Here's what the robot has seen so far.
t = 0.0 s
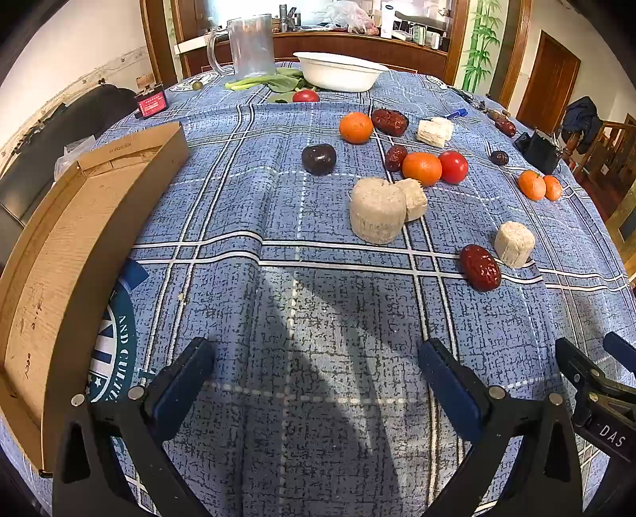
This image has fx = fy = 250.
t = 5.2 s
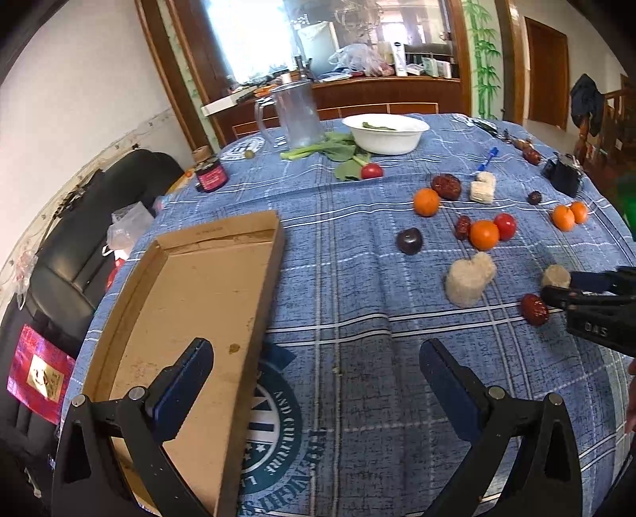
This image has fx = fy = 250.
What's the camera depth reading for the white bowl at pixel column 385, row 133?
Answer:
32.5 cm, roughly.
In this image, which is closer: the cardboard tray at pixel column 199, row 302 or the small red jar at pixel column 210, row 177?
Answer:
It looks like the cardboard tray is nearer.
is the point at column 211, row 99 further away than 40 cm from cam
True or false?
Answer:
True
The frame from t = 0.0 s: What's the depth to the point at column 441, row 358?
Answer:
It's 8.6 cm away.
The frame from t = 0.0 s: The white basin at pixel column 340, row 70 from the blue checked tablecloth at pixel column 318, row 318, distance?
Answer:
33.2 cm
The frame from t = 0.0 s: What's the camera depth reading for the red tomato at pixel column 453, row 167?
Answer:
Depth: 16.6 cm.
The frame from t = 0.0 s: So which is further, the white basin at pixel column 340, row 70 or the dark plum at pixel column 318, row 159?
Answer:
The white basin is further.
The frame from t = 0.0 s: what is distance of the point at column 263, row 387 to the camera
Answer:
Roughly 10.1 cm.
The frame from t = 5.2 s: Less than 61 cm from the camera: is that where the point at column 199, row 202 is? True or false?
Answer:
True
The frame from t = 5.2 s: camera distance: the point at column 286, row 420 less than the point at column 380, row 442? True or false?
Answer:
False
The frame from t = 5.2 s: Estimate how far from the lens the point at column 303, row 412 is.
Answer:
I'd say 15.4 cm.
